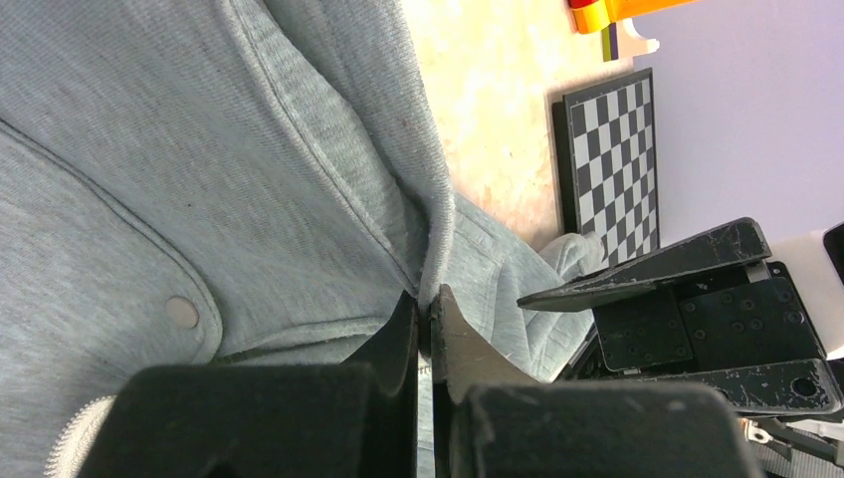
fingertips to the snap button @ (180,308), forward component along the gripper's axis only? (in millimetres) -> 13 mm.
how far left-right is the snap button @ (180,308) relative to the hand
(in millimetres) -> 106 mm to the left.
